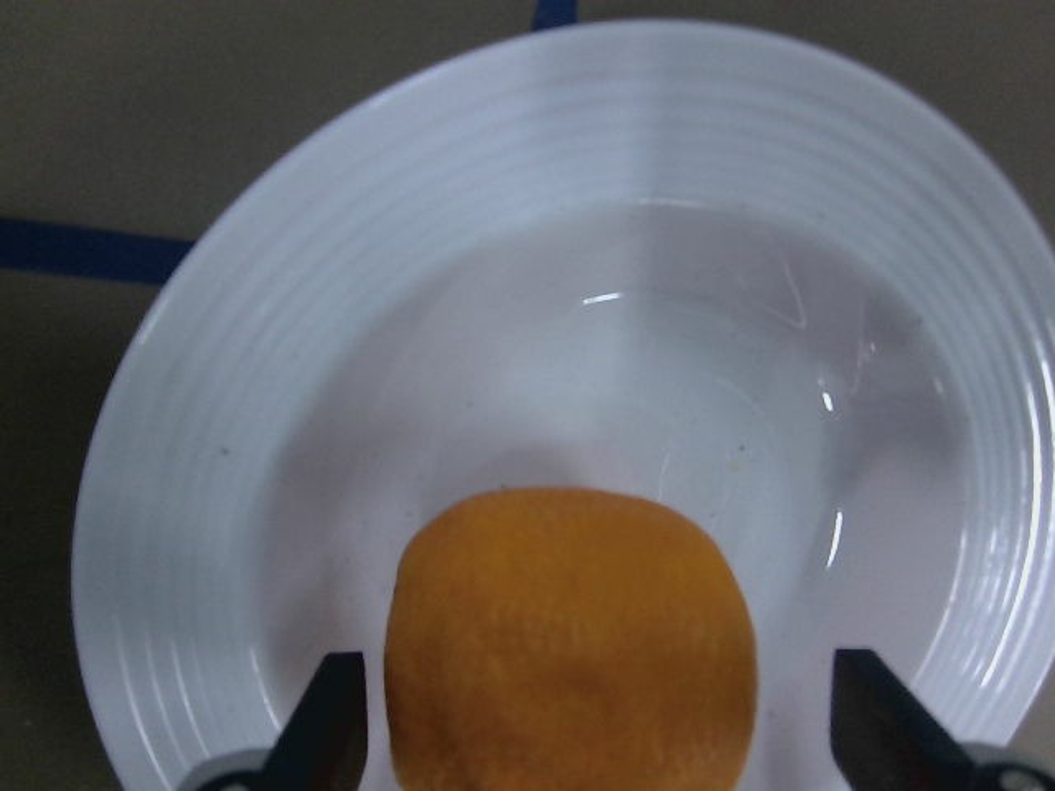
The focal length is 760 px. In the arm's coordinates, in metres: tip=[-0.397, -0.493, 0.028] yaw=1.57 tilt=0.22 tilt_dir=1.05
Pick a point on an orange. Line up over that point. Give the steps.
Orange: pixel (569, 650)
Going straight down, the gripper lands at: (591, 672)
Offset right in the image ≈ -0.010 m
Offset up in the image ≈ 0.019 m
Image right, in the arm's axes = (cos(yaw), sin(yaw)) = (cos(1.57), sin(1.57)) = (0.001, 1.000)
Image up, in the arm's axes = (-sin(yaw), cos(yaw)) = (-1.000, 0.001)
Move = offset right * image right + offset up * image up = -0.010 * (0.001, 1.000) + 0.019 * (-1.000, 0.001) = (-0.019, -0.010) m
Target = tip + move = (-0.397, -0.493) + (-0.019, -0.010) = (-0.416, -0.503) m
Distance to move = sqrt((-0.019)^2 + (-0.010)^2) = 0.021 m
Lined up before the move (within 0.02 m)? 0.021 >= 0.02, so no
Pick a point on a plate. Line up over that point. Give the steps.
Plate: pixel (701, 272)
Going straight down, the gripper lands at: (591, 672)
Offset right in the image ≈ 0.028 m
Offset up in the image ≈ 0.081 m
Image right, in the arm's axes = (cos(yaw), sin(yaw)) = (cos(1.57), sin(1.57)) = (0.001, 1.000)
Image up, in the arm's axes = (-sin(yaw), cos(yaw)) = (-1.000, 0.001)
Move = offset right * image right + offset up * image up = 0.028 * (0.001, 1.000) + 0.081 * (-1.000, 0.001) = (-0.081, 0.028) m
Target = tip + move = (-0.397, -0.493) + (-0.081, 0.028) = (-0.478, -0.465) m
Distance to move = sqrt((-0.081)^2 + 0.028^2) = 0.086 m
Lined up before the move (within 0.02 m)? 0.086 >= 0.02, so no
